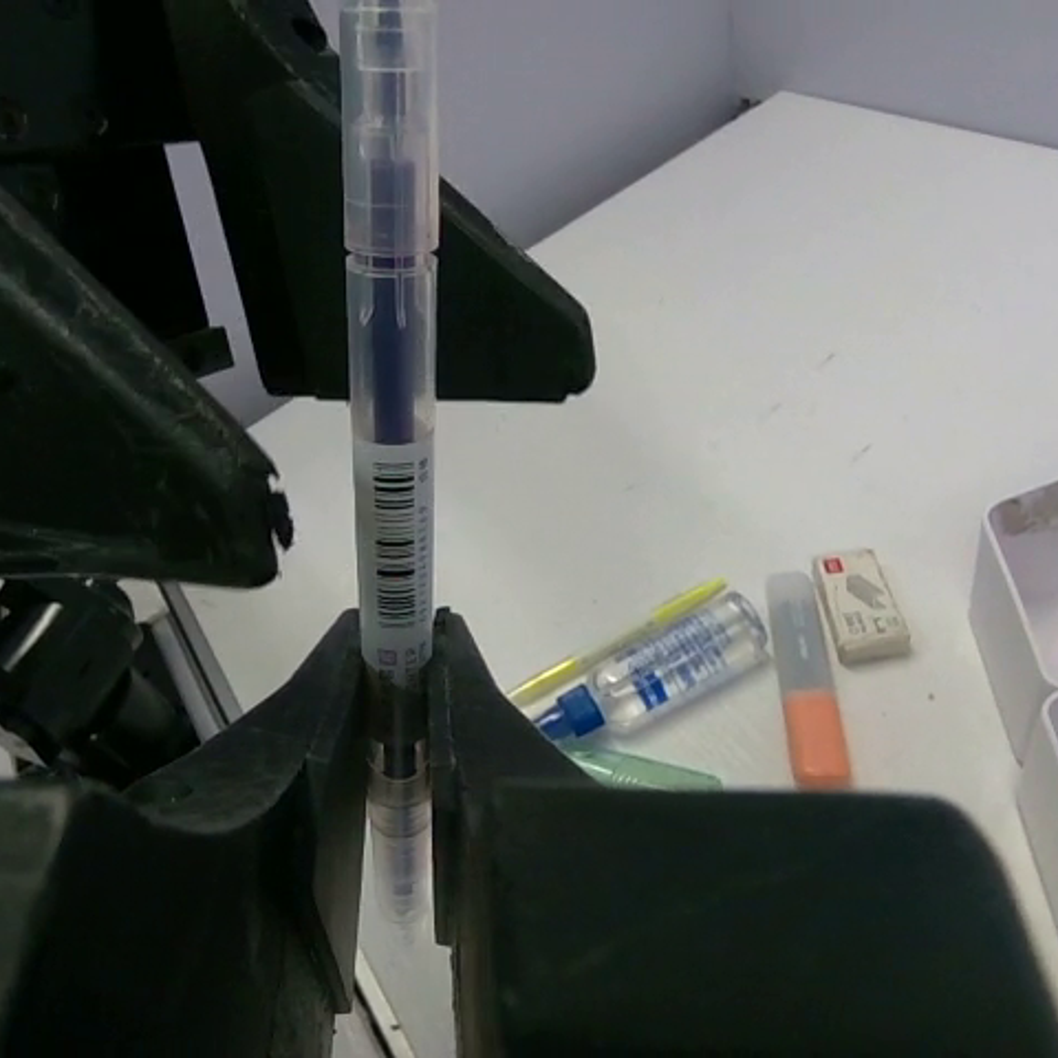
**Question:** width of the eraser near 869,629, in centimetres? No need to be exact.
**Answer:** 3 centimetres.

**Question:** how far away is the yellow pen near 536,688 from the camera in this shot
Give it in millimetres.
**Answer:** 460 millimetres.

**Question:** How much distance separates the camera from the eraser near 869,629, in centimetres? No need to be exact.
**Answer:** 41 centimetres.

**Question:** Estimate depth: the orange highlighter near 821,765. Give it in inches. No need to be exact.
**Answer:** 15 inches.

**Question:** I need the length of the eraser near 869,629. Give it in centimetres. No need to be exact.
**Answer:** 6 centimetres.

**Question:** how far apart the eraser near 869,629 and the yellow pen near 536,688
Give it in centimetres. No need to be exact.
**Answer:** 17 centimetres.

